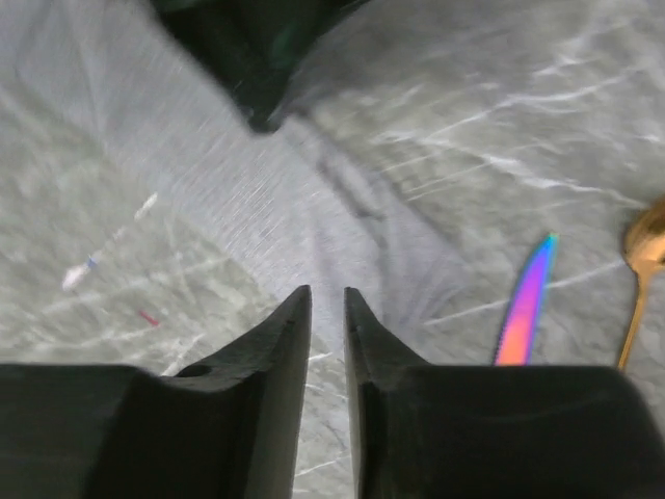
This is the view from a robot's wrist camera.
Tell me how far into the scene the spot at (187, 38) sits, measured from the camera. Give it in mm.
Roughly 155 mm.
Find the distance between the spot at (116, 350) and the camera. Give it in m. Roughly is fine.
Roughly 0.26 m.
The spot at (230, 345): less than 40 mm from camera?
No.
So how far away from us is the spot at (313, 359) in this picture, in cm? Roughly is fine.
Roughly 25 cm.
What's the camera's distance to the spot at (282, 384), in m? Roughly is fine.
Roughly 0.09 m.
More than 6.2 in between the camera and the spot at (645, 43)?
Yes.
